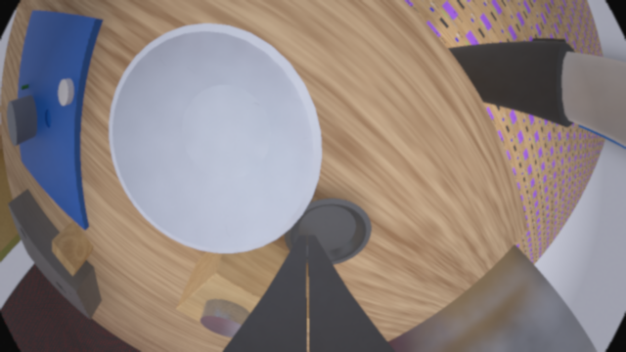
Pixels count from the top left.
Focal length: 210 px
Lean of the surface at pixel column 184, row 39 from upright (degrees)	9 deg
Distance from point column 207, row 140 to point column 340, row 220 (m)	0.097 meters
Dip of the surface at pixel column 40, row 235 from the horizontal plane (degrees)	90 deg
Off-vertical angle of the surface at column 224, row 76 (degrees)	50 deg
